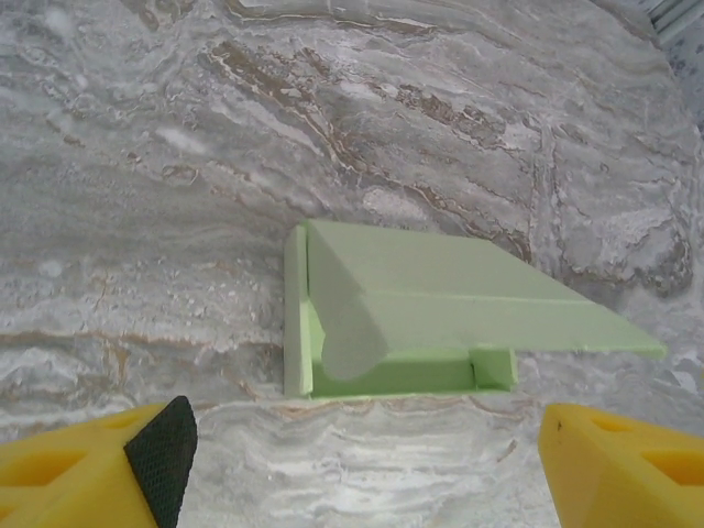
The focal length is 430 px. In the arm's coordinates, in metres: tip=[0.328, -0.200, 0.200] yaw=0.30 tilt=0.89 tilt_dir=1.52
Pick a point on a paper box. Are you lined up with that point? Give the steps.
Paper box: pixel (440, 303)
Where the gripper would land if lowered vertically: (239, 430)
Offset right in the image ≈ 0.064 m
Offset up in the image ≈ 0.052 m
Image right, in the arm's axes = (cos(yaw), sin(yaw)) = (cos(0.30), sin(0.30)) = (0.955, 0.296)
Image up, in the arm's axes = (-sin(yaw), cos(yaw)) = (-0.296, 0.955)
Move = offset right × image right + offset up × image up = 0.064 × (0.955, 0.296) + 0.052 × (-0.296, 0.955) = (0.046, 0.069) m
Target = tip + move = (0.328, -0.200) + (0.046, 0.069) = (0.374, -0.131) m
Length of the move = √(0.046² + 0.069²) = 0.083 m
Lined up (within 0.02 m)? 0.083 ≥ 0.02, so no
